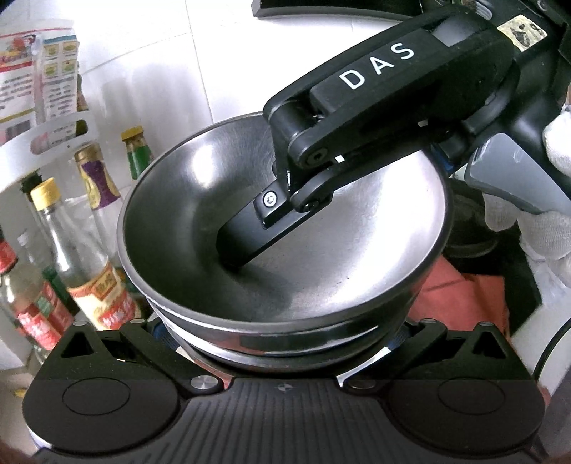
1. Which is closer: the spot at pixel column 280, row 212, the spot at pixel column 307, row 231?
the spot at pixel column 280, row 212
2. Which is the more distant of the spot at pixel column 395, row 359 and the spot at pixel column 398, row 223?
the spot at pixel column 398, row 223
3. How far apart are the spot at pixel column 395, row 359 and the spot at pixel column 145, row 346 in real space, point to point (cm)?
7.8 centimetres
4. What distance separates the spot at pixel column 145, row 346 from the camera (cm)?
7.3 centimetres
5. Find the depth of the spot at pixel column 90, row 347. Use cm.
6.5 centimetres
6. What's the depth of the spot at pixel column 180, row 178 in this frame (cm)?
13.3 centimetres
